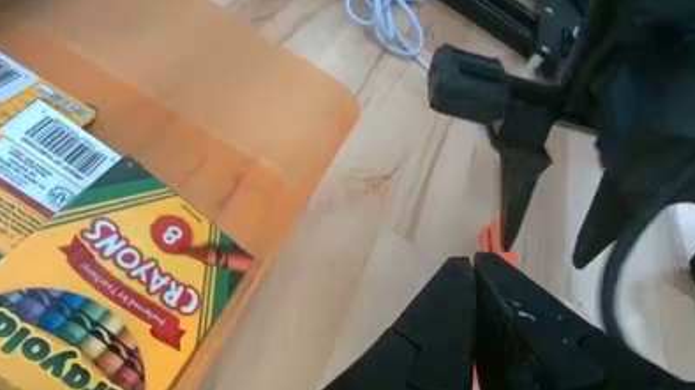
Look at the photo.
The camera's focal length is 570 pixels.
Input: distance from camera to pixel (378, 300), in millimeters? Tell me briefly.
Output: The camera is 301 mm from pixel (378, 300).
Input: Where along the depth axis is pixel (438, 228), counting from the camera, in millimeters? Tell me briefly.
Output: It's roughly 355 mm from the lens.
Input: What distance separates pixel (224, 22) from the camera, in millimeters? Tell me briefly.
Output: It's roughly 282 mm from the lens.
